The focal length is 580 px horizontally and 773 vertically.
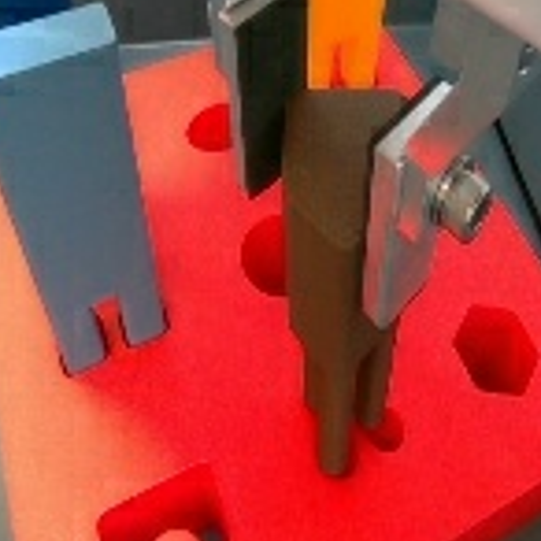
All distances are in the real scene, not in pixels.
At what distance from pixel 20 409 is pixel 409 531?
0.483 feet

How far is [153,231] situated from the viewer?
262mm

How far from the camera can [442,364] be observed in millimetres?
231

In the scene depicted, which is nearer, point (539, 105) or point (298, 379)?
point (298, 379)

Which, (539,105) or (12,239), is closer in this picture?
(12,239)

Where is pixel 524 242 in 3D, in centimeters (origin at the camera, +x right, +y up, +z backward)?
(11.8, 1.0, -26.3)

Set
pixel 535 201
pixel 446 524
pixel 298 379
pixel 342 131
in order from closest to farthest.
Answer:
pixel 342 131 < pixel 446 524 < pixel 298 379 < pixel 535 201

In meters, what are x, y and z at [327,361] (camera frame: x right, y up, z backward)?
(0.017, -0.021, -0.172)

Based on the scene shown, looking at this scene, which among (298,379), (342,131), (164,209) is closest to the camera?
(342,131)

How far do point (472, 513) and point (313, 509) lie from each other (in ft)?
0.19

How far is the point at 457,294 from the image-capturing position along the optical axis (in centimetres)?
24.8

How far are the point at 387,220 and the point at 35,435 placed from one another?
0.15 metres

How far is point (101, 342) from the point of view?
0.22 meters

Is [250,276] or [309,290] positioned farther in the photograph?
[250,276]

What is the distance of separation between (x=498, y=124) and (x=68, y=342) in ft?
0.96

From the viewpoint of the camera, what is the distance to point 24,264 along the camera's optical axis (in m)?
0.25

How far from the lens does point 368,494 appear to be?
0.20 meters

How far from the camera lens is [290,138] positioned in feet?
0.49

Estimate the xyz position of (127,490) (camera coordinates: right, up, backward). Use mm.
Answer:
(-50, -59, -203)

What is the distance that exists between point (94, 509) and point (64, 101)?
104 mm

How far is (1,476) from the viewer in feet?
0.84

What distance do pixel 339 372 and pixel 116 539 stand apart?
102mm

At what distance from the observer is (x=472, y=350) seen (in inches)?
10.32
